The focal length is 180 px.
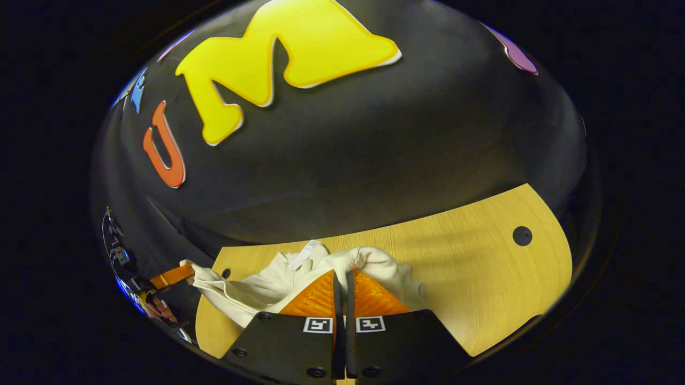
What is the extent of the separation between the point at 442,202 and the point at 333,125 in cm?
28.0

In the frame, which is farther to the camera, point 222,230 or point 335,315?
point 222,230

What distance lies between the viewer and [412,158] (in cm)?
25.4

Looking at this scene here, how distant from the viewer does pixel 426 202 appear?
1.079 ft

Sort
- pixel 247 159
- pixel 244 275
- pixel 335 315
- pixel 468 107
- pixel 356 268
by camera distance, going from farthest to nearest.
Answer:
pixel 244 275
pixel 247 159
pixel 468 107
pixel 356 268
pixel 335 315

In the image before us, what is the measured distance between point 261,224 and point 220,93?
37.8 cm

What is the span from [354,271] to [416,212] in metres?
0.275

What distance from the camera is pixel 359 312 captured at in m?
0.075

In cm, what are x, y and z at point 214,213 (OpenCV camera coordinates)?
(-38.3, 5.5, 40.5)

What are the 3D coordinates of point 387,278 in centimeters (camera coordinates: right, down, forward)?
(3.9, 8.1, 13.1)

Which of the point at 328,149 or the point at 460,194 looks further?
the point at 460,194

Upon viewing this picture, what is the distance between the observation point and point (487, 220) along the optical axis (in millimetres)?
280

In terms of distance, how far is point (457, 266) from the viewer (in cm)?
24.5

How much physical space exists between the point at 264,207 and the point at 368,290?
0.344 meters

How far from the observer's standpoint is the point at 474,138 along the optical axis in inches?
8.23

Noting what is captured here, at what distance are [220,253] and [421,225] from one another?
75.8 centimetres

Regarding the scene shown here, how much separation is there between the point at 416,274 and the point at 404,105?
32.3 cm

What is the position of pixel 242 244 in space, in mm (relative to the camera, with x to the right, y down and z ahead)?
(-371, 197, 532)

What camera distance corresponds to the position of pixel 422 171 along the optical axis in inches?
10.68

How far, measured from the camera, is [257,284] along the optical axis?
0.371m

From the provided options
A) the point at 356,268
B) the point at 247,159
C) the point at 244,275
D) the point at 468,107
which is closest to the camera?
the point at 356,268

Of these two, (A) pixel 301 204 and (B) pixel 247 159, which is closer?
(B) pixel 247 159

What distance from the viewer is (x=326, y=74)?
16.7 cm
